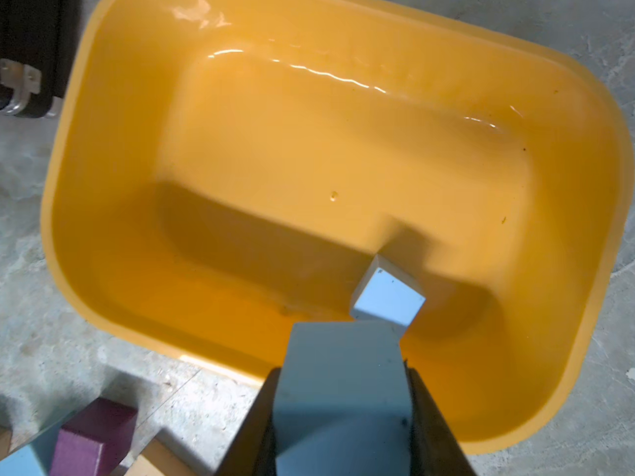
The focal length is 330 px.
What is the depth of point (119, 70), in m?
0.177
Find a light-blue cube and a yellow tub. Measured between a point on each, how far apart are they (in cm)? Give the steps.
Light-blue cube: at (22, 473), depth ≈ 19.3 cm
Yellow tub: at (295, 125), depth ≈ 21.0 cm
Difference in the image plane ≈ 24.8 cm
Depth difference = 21.0 - 19.3 = 1.7 cm
Distance = √(difference in the image plane² + depth difference²) = √(24.8² + 1.7²) = 24.9 cm
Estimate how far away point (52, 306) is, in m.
0.222
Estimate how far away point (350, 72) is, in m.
0.205
